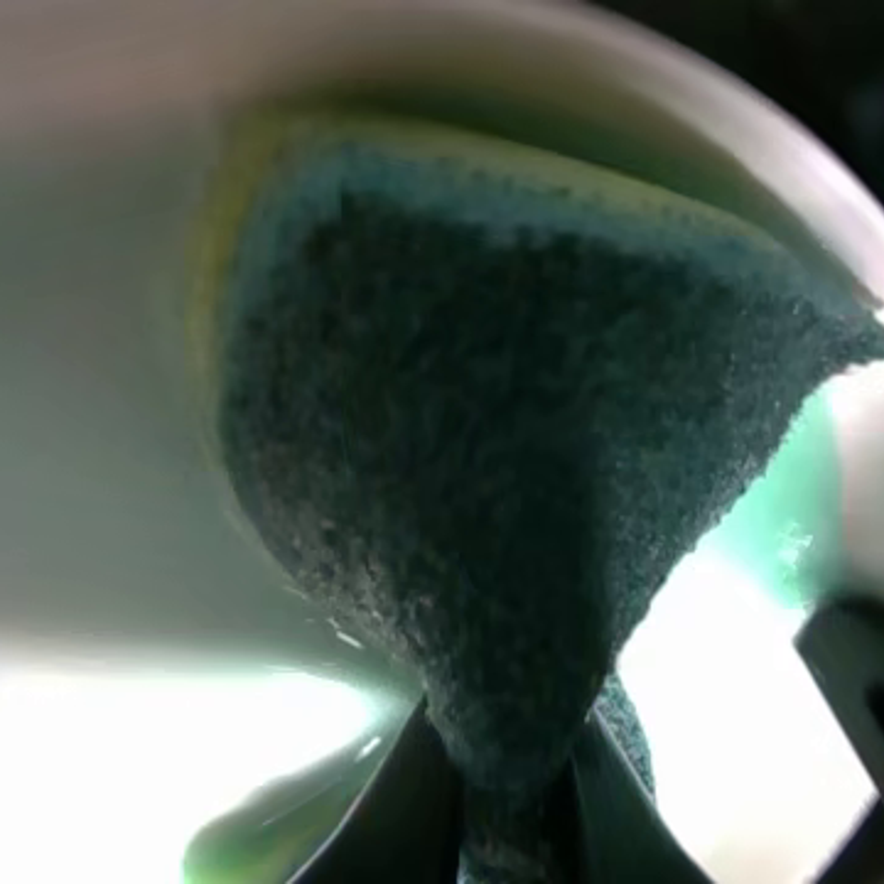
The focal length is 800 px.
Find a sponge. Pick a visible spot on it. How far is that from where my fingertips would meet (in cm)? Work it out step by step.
Where the fingertips would meet: at (495, 725), depth ~ 9.5 cm
Sponge: at (516, 347), depth ~ 8.2 cm
Forward = object depth - fingertip depth = 8.2 - 9.5 = -1.3 cm
Right of the fingertips ~ 0.2 cm
Down from the fingertips ~ -4.4 cm
Straight-line distance = sqrt(forward**2 + right**2 + down**2) = sqrt((-1.3)**2 + 0.2**2 + (-4.4)**2) = 4.6 cm
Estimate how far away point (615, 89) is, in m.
0.083
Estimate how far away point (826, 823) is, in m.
0.150
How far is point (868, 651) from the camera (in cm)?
11.8
